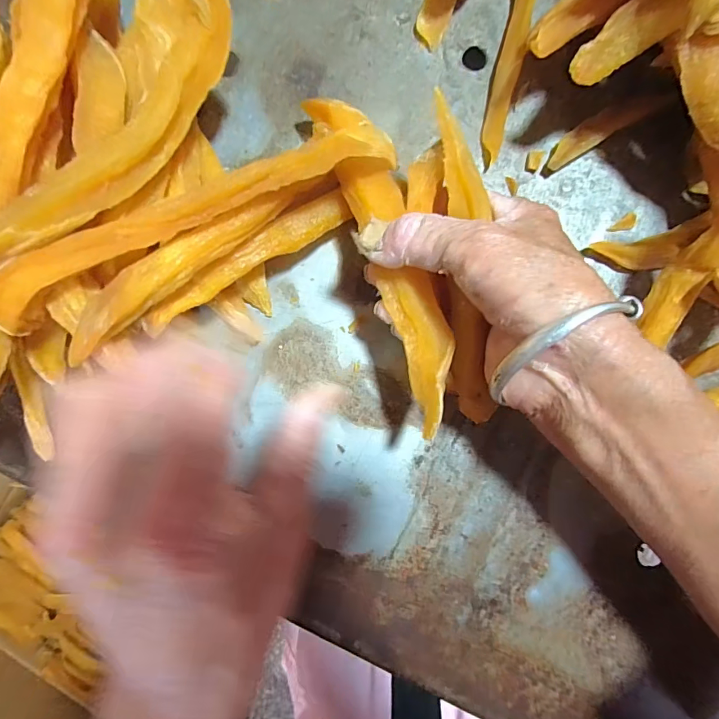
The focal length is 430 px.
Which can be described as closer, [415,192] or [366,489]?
[415,192]

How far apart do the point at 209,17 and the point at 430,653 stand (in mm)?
332

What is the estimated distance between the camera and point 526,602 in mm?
232

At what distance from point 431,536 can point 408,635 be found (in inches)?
2.15

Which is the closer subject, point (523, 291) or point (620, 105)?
point (523, 291)

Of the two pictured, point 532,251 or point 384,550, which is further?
point 384,550

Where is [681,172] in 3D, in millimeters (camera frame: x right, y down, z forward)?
(177, -103, 235)

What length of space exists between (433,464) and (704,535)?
0.117m

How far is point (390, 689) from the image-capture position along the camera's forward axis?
11.01 inches

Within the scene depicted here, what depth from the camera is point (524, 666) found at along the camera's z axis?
231 mm

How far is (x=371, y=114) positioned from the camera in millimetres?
246

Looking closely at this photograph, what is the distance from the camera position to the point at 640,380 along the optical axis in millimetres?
143

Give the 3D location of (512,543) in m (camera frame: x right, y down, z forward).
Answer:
(0.083, 0.100, 0.232)

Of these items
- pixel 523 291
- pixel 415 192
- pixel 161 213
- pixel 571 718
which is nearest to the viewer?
pixel 523 291

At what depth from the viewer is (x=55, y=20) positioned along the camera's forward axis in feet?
0.547

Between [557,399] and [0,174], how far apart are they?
0.230m

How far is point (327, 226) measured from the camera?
0.225m

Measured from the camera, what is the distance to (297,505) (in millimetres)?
148

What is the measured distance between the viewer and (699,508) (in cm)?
15.0

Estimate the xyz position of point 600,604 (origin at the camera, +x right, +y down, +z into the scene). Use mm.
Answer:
(131, 133, 233)

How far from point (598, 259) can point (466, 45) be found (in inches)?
5.68

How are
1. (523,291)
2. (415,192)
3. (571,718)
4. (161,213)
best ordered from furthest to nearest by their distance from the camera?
(571,718) → (415,192) → (161,213) → (523,291)

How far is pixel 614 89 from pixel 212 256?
239 millimetres
